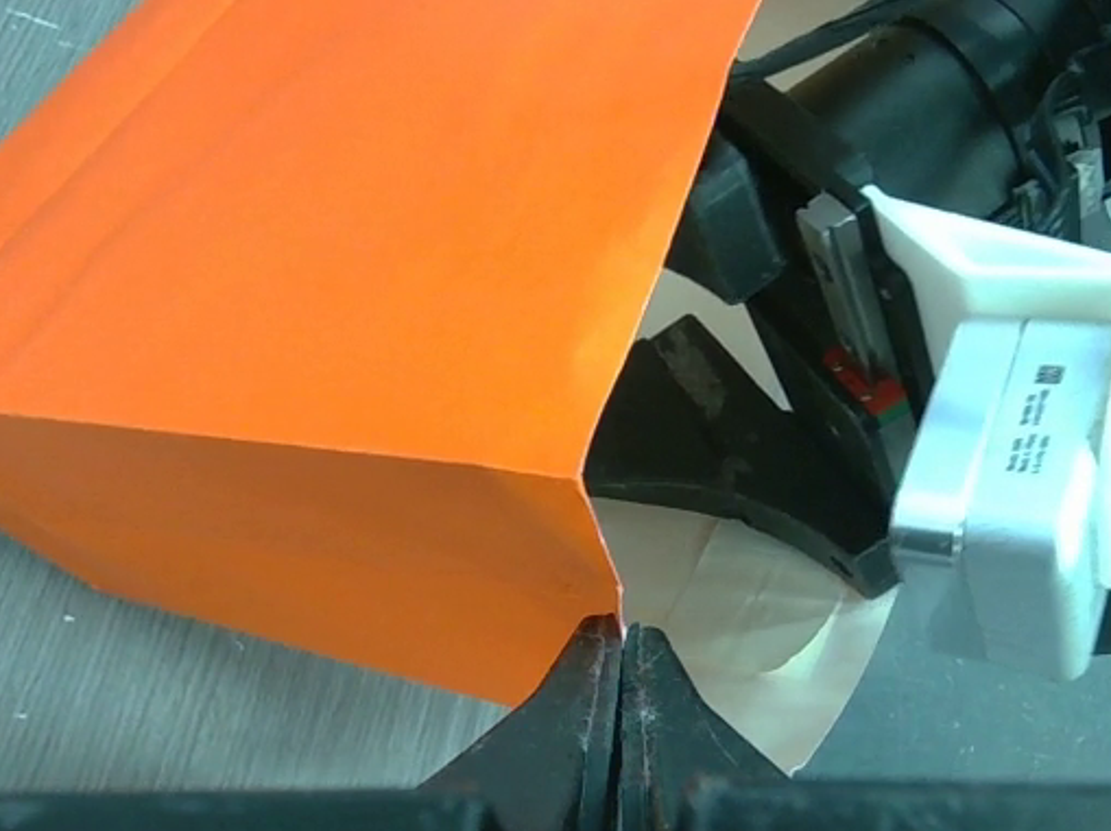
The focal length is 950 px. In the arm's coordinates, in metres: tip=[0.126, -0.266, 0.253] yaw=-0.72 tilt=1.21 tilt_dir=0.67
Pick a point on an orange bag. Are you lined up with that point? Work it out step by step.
Orange bag: at (236, 339)
Spot straight below the gripper: (349, 739)
Error right in the picture: about -0.060 m
Error up in the picture: about 0.049 m
Picture right, in the arm's axes = (cos(yaw), sin(yaw)) = (cos(-0.72), sin(-0.72)) = (0.752, -0.659)
Picture up, in the arm's axes = (-sin(yaw), cos(yaw)) = (0.659, 0.752)
Move = error right * picture right + error up * picture up = -0.060 * (0.752, -0.659) + 0.049 * (0.659, 0.752) = (-0.013, 0.076) m
Goal = tip + move = (0.126, -0.266) + (-0.013, 0.076) = (0.113, -0.190) m
Length of the move = sqrt((-0.013)^2 + 0.076^2) = 0.077 m
Lined up (within 0.02 m)? 0.077 >= 0.02, so no
